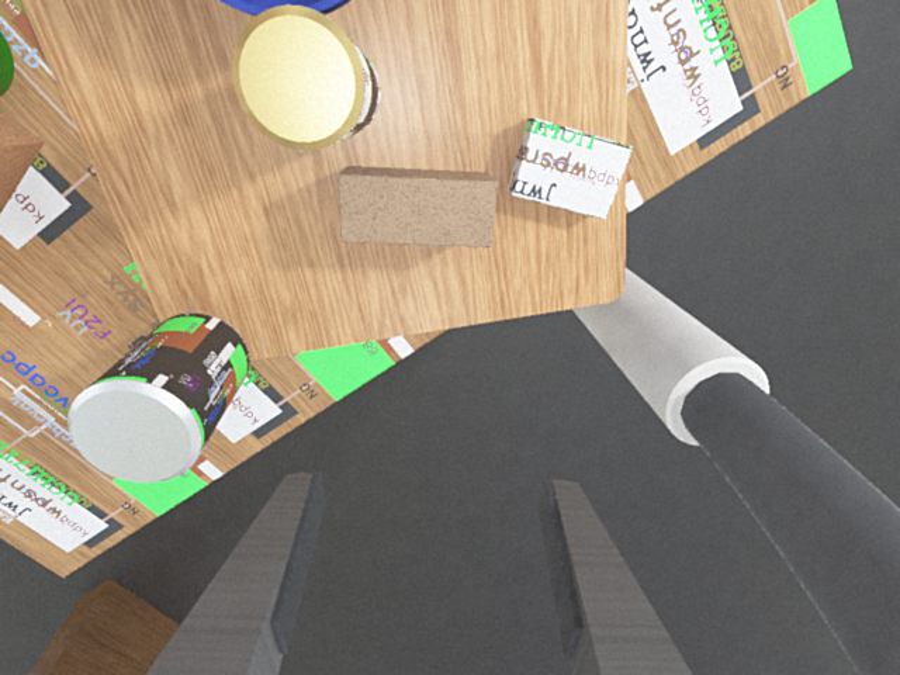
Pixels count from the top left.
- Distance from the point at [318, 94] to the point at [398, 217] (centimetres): 11.0 cm
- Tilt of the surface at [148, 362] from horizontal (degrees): 90°
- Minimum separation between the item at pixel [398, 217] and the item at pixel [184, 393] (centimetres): 12.1 cm
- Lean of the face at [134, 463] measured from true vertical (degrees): 90°
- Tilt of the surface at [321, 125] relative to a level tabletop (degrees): 0°
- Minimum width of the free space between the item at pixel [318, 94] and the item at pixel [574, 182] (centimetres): 9.8 cm
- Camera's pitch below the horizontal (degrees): 65°
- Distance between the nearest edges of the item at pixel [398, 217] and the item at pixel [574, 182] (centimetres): 1.5 cm
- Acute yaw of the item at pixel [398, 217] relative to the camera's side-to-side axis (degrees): 3°
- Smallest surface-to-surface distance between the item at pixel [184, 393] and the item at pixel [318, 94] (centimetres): 16.0 cm
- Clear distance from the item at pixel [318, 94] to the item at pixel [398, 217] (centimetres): 1.9 cm
